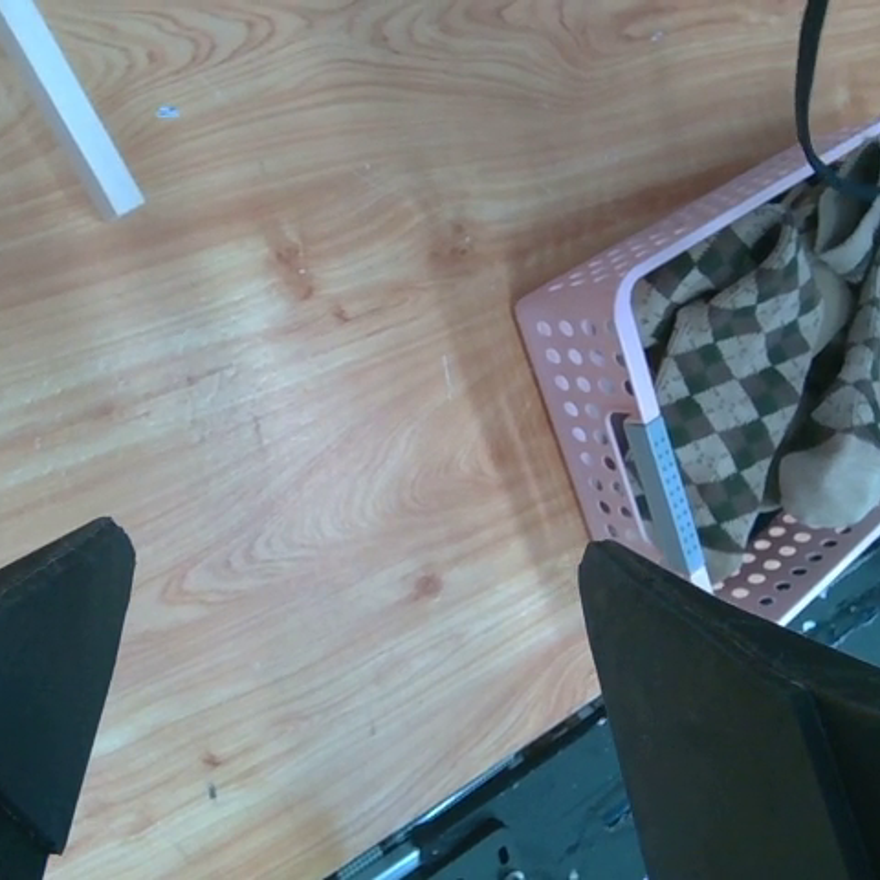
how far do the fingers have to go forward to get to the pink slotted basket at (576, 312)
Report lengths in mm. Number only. 202
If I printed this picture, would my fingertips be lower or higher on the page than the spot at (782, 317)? lower
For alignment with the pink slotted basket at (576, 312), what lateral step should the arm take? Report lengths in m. right: 0.099
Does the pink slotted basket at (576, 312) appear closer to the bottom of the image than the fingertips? no
